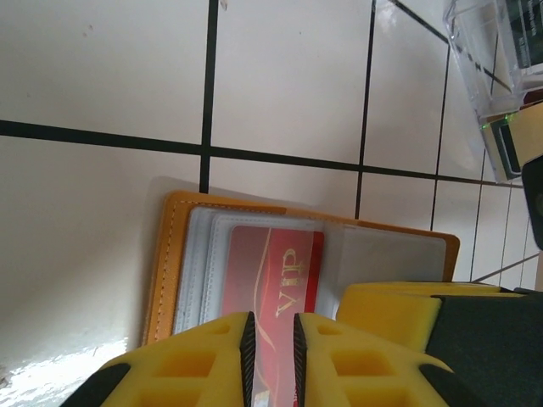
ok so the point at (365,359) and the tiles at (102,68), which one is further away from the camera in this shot The tiles at (102,68)
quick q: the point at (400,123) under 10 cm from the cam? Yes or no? No
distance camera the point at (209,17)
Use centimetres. Approx. 12.1 cm
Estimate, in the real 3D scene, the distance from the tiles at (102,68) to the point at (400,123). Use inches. Approx. 6.9 in
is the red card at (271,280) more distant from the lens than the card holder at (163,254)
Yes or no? Yes
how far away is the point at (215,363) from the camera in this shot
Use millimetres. Approx. 64 mm
